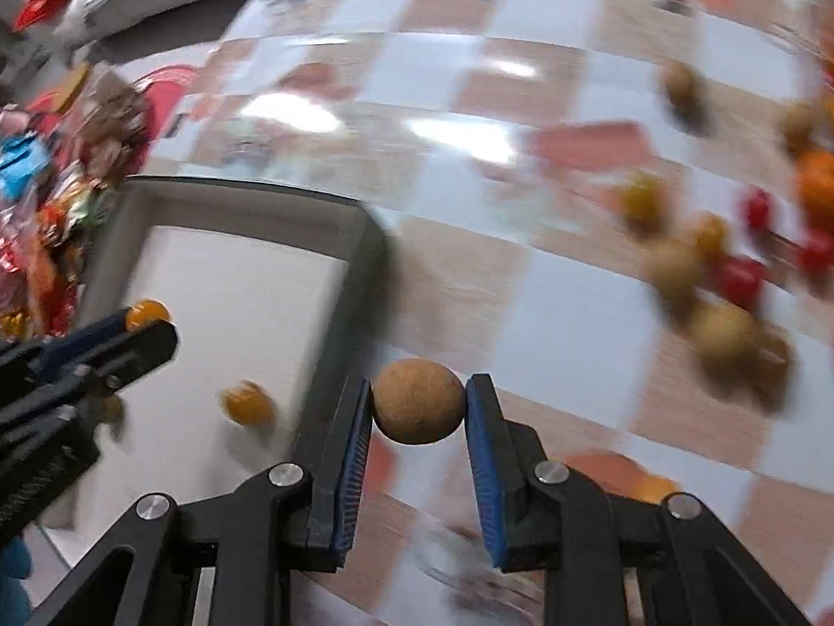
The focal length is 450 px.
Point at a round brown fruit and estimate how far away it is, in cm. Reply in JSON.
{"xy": [418, 400], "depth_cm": 11.0}
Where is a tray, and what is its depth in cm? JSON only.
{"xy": [365, 247], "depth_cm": 20.0}
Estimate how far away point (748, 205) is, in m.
0.153
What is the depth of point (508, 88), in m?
0.227
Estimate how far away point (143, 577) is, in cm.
4.6
